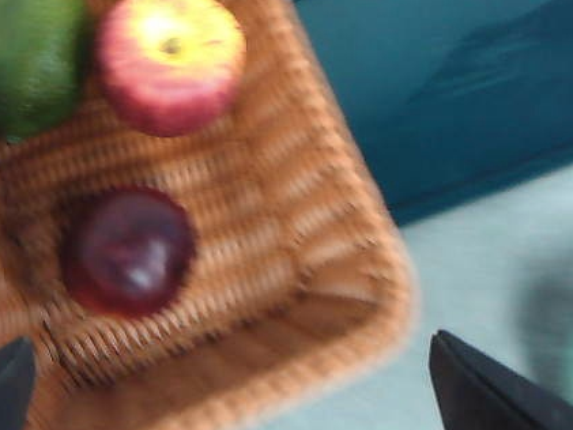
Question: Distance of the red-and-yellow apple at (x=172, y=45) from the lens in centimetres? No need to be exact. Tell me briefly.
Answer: 28 cm or so.

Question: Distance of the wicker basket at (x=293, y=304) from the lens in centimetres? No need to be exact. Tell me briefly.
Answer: 32 cm or so.

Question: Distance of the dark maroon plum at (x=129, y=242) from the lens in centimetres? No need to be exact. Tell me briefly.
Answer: 25 cm or so.

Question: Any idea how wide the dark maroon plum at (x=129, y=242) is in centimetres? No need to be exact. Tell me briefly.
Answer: Looks like 5 cm.

